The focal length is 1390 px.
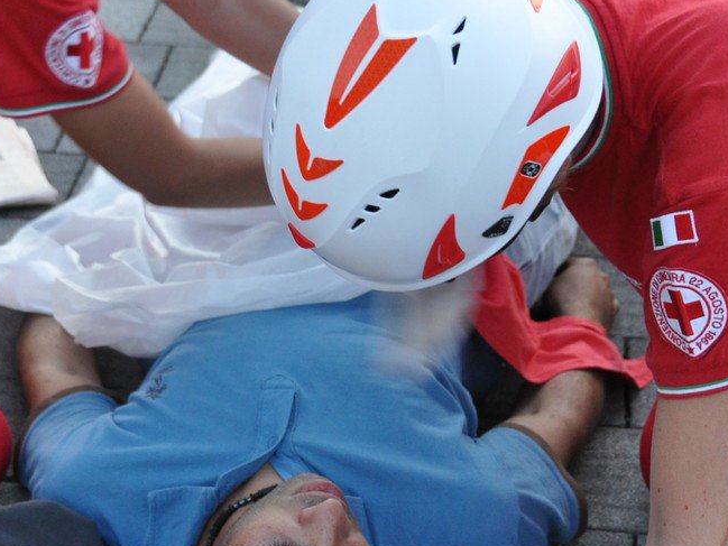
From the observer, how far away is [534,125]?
2.04 meters

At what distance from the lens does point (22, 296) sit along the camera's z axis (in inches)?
137

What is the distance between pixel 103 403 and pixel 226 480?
0.52 metres

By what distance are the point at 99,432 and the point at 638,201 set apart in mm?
1304

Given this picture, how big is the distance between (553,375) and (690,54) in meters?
1.36

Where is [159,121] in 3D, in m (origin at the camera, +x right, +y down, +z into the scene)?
(-0.41, -0.30, 2.78)

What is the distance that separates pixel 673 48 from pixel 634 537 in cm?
136

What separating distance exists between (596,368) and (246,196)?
95cm

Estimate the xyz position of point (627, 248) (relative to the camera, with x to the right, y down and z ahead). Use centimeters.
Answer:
(45, -4, 237)

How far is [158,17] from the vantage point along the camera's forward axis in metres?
4.79

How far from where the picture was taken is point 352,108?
2.03 m

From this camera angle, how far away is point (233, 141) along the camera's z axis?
3.00m

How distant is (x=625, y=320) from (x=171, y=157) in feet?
4.80

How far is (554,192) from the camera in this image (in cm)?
218

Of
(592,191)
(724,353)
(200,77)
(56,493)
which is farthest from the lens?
(200,77)

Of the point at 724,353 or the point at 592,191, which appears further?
the point at 592,191

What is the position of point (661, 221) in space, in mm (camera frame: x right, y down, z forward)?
(423, -73, 1990)

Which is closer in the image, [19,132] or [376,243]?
[376,243]

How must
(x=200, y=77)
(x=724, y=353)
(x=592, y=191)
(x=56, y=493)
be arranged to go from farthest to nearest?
(x=200, y=77)
(x=56, y=493)
(x=592, y=191)
(x=724, y=353)

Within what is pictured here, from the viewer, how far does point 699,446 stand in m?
2.05

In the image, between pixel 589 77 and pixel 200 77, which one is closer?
pixel 589 77

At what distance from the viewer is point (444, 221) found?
2.08 meters

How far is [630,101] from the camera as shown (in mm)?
2154
